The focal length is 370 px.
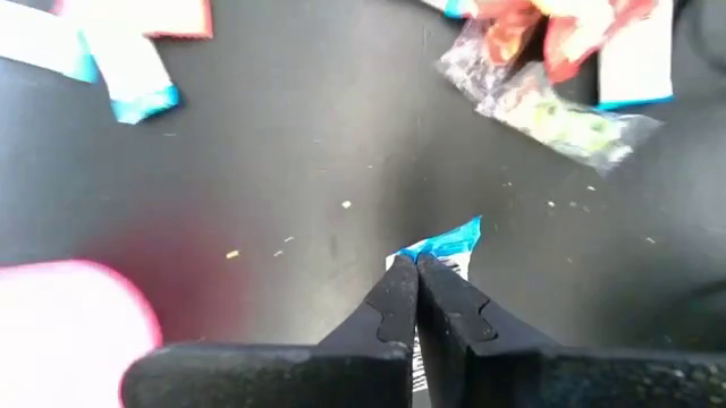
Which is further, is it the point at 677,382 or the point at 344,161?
the point at 344,161

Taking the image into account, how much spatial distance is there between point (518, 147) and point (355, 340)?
0.171 metres

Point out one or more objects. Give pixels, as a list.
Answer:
- clear greenish wrapper [542, 104]
- slim white-and-blue wrapped bar [446, 240]

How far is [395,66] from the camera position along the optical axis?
0.654ft

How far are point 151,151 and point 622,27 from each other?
259 mm

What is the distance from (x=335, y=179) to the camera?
210 mm

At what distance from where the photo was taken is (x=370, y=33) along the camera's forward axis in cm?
19.8

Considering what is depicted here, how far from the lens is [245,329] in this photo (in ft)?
0.743

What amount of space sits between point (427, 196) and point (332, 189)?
0.175ft

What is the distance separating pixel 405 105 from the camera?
0.660 feet

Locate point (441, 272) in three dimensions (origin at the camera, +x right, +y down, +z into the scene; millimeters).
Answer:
(18, 15, 88)

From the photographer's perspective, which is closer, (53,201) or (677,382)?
(677,382)

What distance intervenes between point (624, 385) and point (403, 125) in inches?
7.09

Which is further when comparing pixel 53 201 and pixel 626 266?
pixel 53 201

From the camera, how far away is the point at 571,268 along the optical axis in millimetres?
204

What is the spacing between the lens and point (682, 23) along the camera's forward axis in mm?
184

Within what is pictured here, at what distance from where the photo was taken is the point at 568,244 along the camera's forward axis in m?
0.202

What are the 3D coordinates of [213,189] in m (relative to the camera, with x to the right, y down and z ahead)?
(-0.090, -0.011, 0.217)
